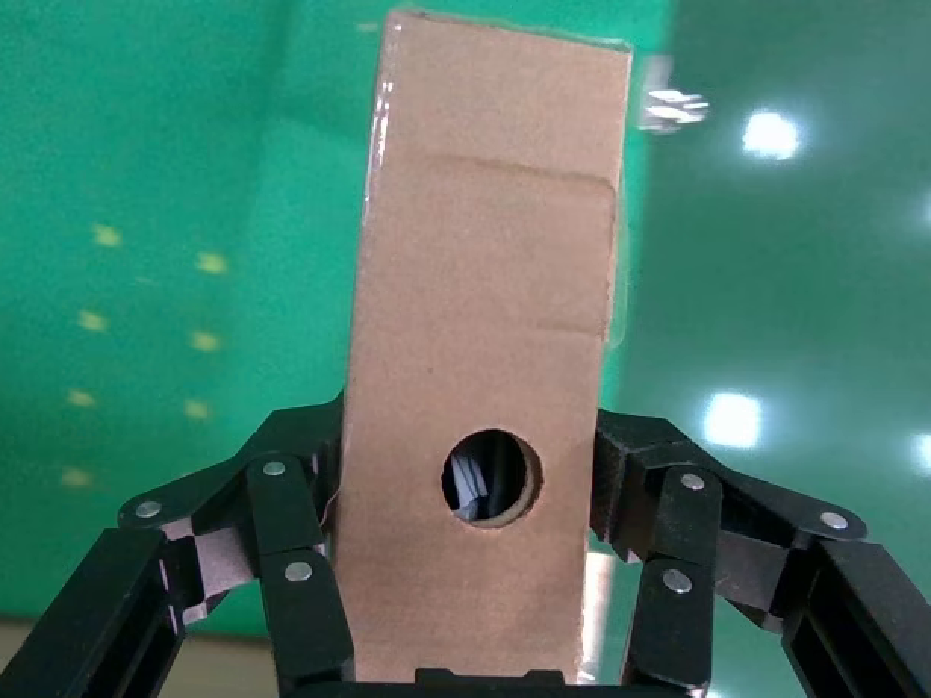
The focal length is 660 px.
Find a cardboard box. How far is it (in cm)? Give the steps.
Pixel: (500, 109)
Edges: (351, 343), (600, 366)
Size in pixels = √((600 − 351)² + (366 − 343)²) = 250 px
Actual size ≈ 4.9 cm
Distance = focal length × actual size / size in pixels = 660 × 4.9 / 250 = 12.9 cm
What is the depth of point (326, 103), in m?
0.509
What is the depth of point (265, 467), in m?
0.115
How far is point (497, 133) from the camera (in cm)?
12.7
